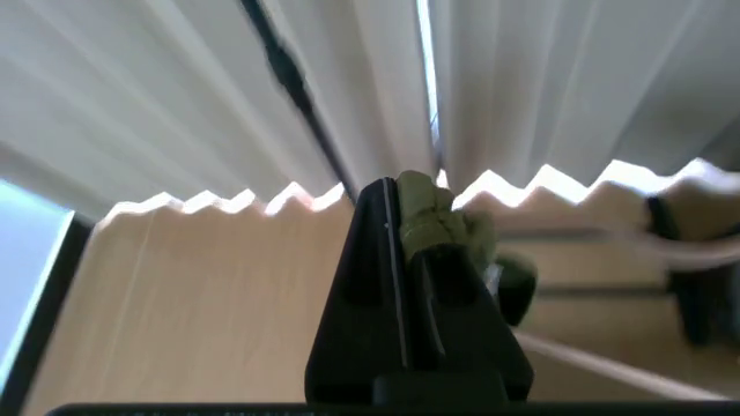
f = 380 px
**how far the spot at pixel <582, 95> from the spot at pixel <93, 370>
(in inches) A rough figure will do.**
62 inches.

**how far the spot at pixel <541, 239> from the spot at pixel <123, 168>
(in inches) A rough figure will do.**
50 inches.

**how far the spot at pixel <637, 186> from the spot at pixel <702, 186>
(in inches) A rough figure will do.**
6 inches.

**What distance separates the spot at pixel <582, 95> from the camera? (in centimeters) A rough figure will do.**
76 centimeters.

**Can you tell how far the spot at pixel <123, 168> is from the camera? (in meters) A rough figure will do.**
1.15 meters.

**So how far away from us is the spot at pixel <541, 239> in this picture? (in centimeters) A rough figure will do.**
105 centimeters.

